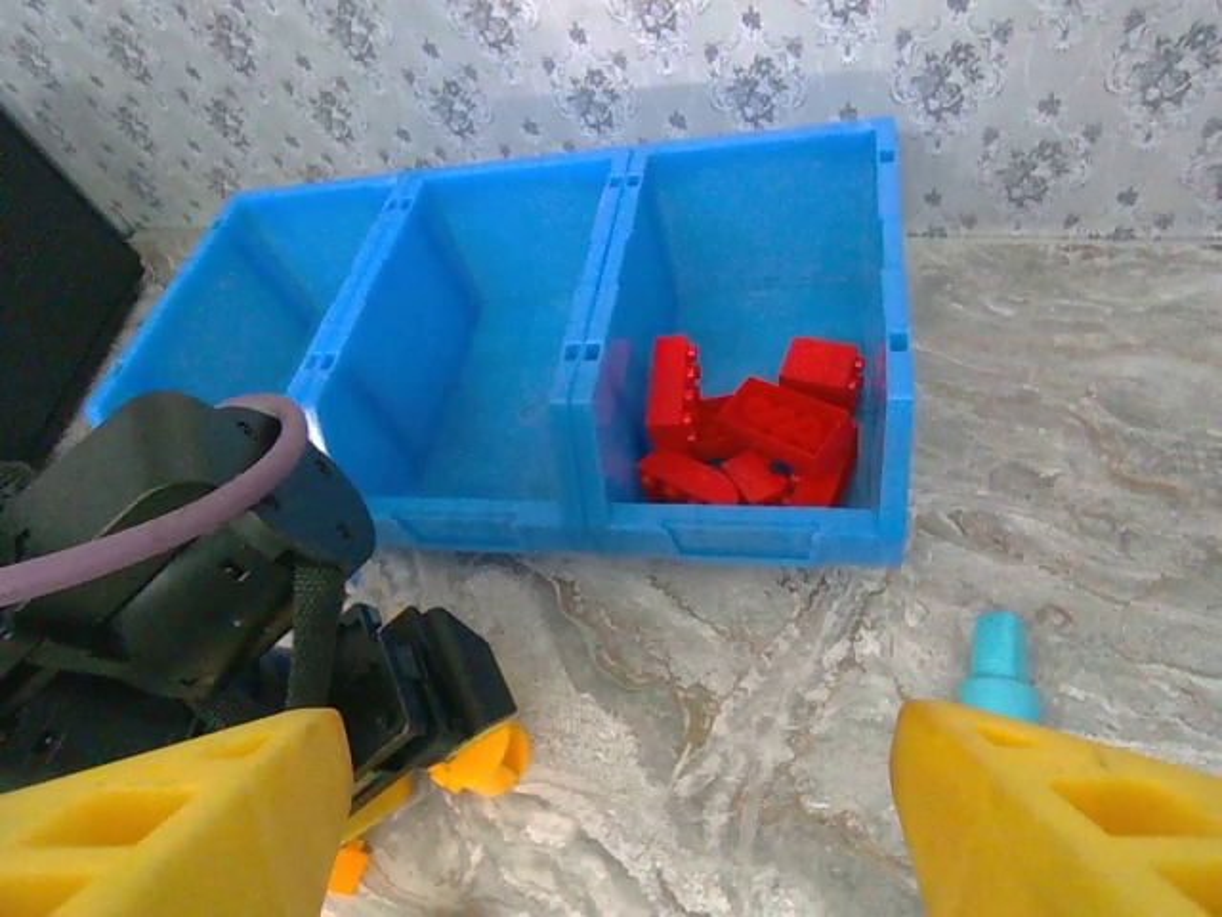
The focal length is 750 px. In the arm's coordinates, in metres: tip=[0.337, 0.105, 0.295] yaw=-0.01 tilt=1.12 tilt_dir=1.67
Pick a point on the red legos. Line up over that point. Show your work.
Red legos: at (755, 430)
Spot straight below the gripper: below the image
Gap right in the image ≈ 0.027 m
Gap up in the image ≈ 0.224 m
Image right, in the arm's axes = (cos(yaw), sin(yaw)) = (cos(-0.01), sin(-0.01)) = (1.000, -0.010)
Image up, in the arm's axes = (-sin(yaw), cos(yaw)) = (0.010, 1.000)
Move = gap right × image right + gap up × image up = 0.027 × (1.000, -0.010) + 0.224 × (0.010, 1.000) = (0.029, 0.224) m
New position = tip + move = (0.337, 0.105) + (0.029, 0.224) = (0.366, 0.329) m
Length of the move = √(0.029² + 0.224²) = 0.226 m
Lined up already (within 0.02 m)? 0.226 ≥ 0.02, so no
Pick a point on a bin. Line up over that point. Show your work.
Bin: at (764, 146)
Spot straight below the gripper: below the image
Gap right in the image ≈ 0.059 m
Gap up in the image ≈ 0.379 m
Image right, in the arm's axes = (cos(yaw), sin(yaw)) = (cos(-0.01), sin(-0.01)) = (1.000, -0.010)
Image up, in the arm's axes = (-sin(yaw), cos(yaw)) = (0.010, 1.000)
Move = gap right × image right + gap up × image up = 0.059 × (1.000, -0.010) + 0.379 × (0.010, 1.000) = (0.063, 0.378) m
New position = tip + move = (0.337, 0.105) + (0.063, 0.378) = (0.400, 0.483) m
Length of the move = √(0.063² + 0.378²) = 0.383 m
Lined up already (within 0.02 m)? 0.383 ≥ 0.02, so no
